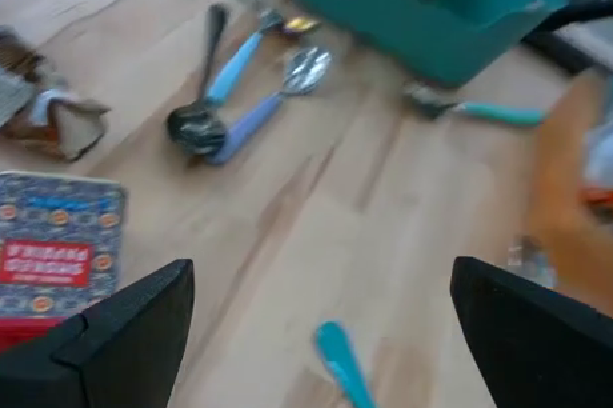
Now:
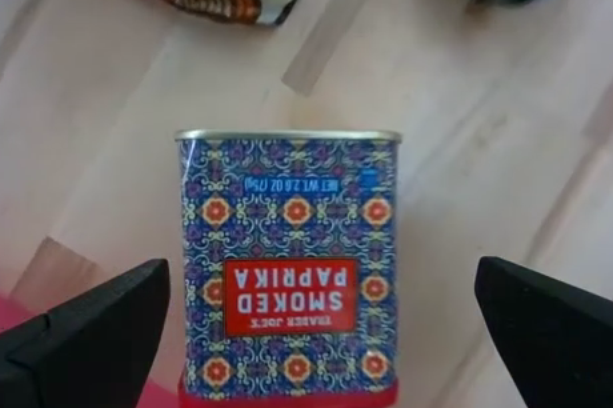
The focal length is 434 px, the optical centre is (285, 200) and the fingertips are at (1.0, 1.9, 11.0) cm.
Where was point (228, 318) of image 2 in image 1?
out of view
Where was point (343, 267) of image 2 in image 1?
[85, 249]
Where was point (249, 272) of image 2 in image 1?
[21, 246]
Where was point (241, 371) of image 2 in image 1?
[0, 303]
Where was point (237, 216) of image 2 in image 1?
[21, 216]
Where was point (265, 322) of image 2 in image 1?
[25, 276]
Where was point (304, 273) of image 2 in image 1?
[58, 251]
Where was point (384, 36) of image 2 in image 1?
[139, 174]
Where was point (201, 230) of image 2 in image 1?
out of view
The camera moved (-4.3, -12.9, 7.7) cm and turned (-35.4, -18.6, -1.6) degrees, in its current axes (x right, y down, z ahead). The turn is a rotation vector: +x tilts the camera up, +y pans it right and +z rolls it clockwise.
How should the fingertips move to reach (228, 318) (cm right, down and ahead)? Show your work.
Same point in image 1: out of view, so can't triangulate
Depth by eye ≈ 12.1 cm
Right of the camera = (x - centre x) × depth / focal length = (228 - 285) × 12.1 / 434 = -1.6 cm
Down from the camera = (y - centre y) × depth / focal length = (318 - 200) × 12.1 / 434 = 3.3 cm
From the fingertips = (right, down, depth) - fingertips = (-1.6, 3.3, 12.1) - (1.0, 1.9, 11.0) = (-2.6, 1.4, 1.1) cm
Between the fingers? maybe
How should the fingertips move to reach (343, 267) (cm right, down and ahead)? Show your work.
Same point in image 1: (85, 249)
Lens distortion: small
Corrected for the turn = (85, 249) rotated by (35.4, 18.6, 1.6) degrees = (230, -38)
Parallax in y = -38 - 267 = -305 px
Pixels from centre = -38 - 200 = -238 px
Depth = (focal length × move down - pixels from centre × move ahead) / parallax = (434 × (-12.9) - (-238) × 7.7) / (-305) = (-5598.6 - (-1832.6)) / (-305) = -3766 / (-305) = 12.3 cm
Right of the camera = (x - centre x) × depth / focal length = (343 - 285) × 12.3 / 434 = 1.6 cm
Down from the camera = (y - centre y) × depth / focal length = (267 - 200) × 12.3 / 434 = 1.9 cm
From the fingertips = (right, down, depth) - fingertips = (1.6, 1.9, 12.3) - (1.0, 1.9, 11.0) = (0.6, 0.0, 1.3) cm
Between the fingers? maybe
